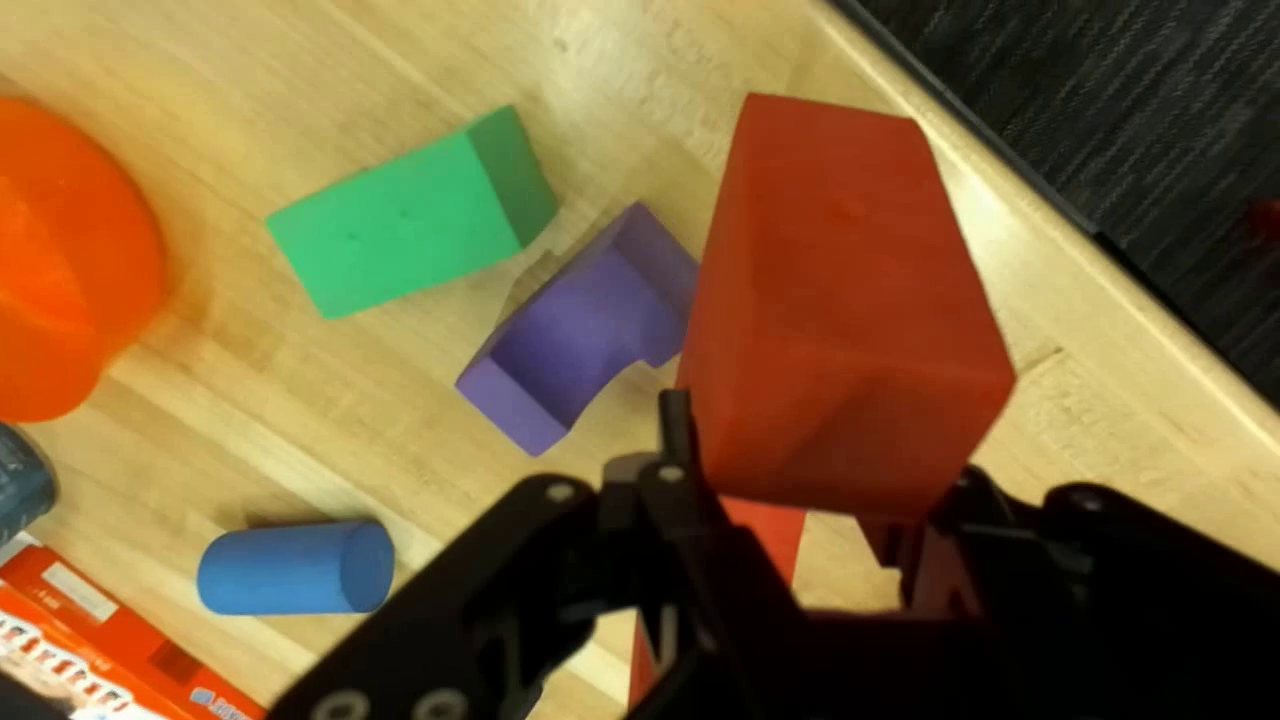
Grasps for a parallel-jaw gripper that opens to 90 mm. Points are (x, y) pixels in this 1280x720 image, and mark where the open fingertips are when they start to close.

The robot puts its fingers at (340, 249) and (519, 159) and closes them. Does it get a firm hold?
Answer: No

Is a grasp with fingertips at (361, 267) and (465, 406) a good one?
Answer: No

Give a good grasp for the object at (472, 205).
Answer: [[381, 114], [474, 284]]

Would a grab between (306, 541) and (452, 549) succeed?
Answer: No

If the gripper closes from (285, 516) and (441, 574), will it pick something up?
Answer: No

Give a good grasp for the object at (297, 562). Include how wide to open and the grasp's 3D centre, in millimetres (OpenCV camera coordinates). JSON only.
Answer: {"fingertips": [[336, 479], [387, 603]], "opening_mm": 73, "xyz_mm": [-122, 82, 324]}

